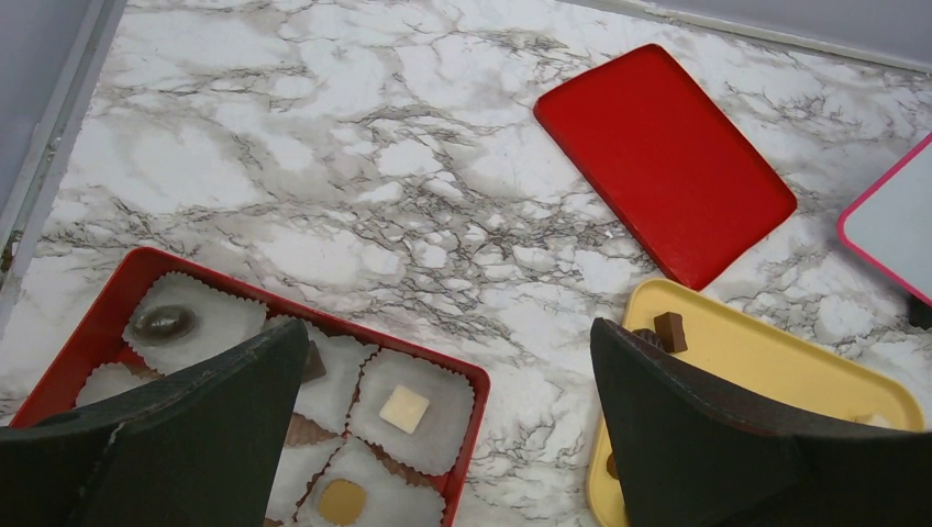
To get to the tray near [670, 165], does the cream square near [406, 405] need to travel up or down in the frame?
=> Up
Quick one: is the gripper right or left of the tray near [670, 165] in the frame?
=> Left
Getting the tray near [670, 165] to the cream square near [406, 405] means moving it which way on screen, right or left?
=> Left
Is the red box near [95, 346] more than 10 centimeters distant from the gripper fingertips along a straight line? (Y/N)
=> Y
Seen from the camera, does the red box near [95, 346] appear closer or farther than the tray near [670, 165]?
=> Closer
hey, quick one: if someone slid the cream square near [406, 405] over to the tray near [670, 165], would it be getting closer to the camera or farther from it?
=> Farther
